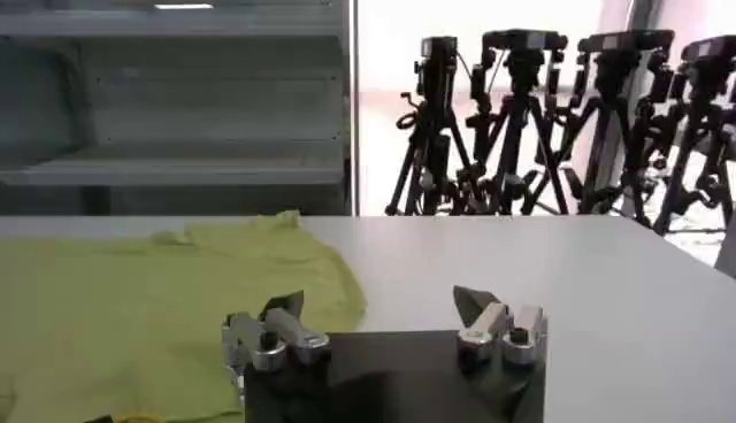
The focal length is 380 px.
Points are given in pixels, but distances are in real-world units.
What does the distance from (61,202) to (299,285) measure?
1.238 meters

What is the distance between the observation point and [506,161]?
45.00 inches

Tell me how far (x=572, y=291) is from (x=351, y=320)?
0.215 metres

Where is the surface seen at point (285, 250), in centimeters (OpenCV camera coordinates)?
(-10.1, 3.6, 44.2)

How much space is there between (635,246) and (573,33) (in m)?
1.315

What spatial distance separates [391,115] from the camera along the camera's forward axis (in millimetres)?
1345

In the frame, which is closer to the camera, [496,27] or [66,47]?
[66,47]

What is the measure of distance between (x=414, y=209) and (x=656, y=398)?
2.865 ft

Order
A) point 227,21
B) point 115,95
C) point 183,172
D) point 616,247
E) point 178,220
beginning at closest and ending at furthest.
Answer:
point 616,247
point 178,220
point 227,21
point 183,172
point 115,95

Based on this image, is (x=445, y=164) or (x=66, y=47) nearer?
(x=445, y=164)

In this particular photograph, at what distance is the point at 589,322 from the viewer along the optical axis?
321 millimetres

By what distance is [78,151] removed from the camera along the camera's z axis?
4.042 ft

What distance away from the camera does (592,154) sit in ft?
3.864

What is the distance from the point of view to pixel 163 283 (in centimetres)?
37.5

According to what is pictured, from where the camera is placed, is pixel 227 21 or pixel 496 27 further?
pixel 496 27

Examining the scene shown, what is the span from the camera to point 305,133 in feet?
4.337

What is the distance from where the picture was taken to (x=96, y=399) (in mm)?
244

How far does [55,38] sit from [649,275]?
1.595 m

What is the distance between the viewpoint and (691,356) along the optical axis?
0.284 meters

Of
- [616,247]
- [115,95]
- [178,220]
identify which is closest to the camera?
[616,247]

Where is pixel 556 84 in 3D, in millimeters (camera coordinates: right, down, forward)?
(575, -421, 1185)

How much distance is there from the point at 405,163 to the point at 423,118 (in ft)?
0.735

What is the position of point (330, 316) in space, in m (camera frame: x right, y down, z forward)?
(-0.036, 0.084, 0.327)
